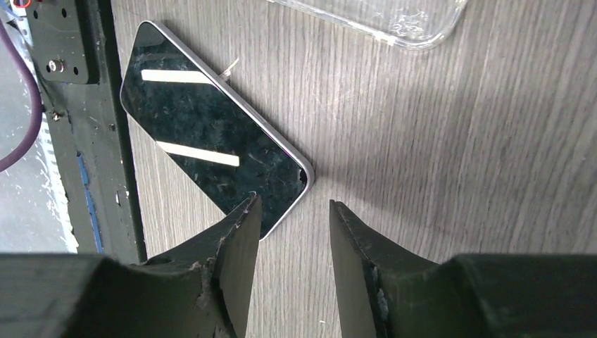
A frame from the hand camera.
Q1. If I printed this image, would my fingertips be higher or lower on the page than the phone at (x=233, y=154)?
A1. Lower.

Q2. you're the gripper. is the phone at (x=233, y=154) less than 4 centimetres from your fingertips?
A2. No.

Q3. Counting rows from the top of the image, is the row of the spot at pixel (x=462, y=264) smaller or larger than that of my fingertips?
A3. Larger.

